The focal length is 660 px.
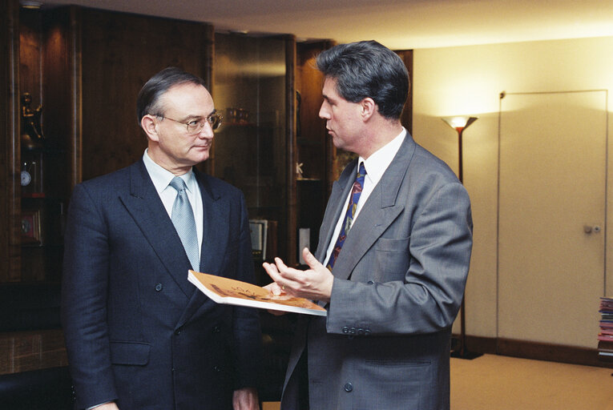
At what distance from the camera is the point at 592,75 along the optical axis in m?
5.96

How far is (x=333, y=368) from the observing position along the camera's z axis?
6.00 ft

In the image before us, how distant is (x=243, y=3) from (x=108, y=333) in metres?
3.40

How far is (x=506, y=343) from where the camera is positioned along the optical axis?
635 centimetres

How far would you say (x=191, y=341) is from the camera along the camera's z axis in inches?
77.1

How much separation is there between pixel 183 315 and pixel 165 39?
12.7 ft

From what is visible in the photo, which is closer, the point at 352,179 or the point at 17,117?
the point at 352,179

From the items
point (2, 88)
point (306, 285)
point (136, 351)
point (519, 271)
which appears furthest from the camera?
point (519, 271)

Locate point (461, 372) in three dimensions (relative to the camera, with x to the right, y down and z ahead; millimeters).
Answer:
(1343, 1457, 5703)

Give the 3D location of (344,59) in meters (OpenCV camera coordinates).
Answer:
(0.11, -0.41, 1.85)

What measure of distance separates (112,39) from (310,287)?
4.04 m

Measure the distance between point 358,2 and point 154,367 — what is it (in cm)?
350

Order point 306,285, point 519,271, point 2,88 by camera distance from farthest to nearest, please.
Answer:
point 519,271 → point 2,88 → point 306,285

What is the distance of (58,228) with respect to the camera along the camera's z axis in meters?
4.98

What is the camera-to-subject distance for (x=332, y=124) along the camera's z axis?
6.33 feet

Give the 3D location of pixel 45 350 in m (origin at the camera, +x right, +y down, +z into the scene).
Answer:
(-1.05, 0.59, 2.64)

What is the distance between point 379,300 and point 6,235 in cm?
376

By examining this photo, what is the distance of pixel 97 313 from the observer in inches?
73.9

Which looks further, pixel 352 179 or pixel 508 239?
pixel 508 239

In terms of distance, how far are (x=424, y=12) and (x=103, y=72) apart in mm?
2491

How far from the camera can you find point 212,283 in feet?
5.47

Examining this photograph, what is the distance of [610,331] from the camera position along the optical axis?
319 cm

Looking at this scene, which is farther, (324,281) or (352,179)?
(352,179)
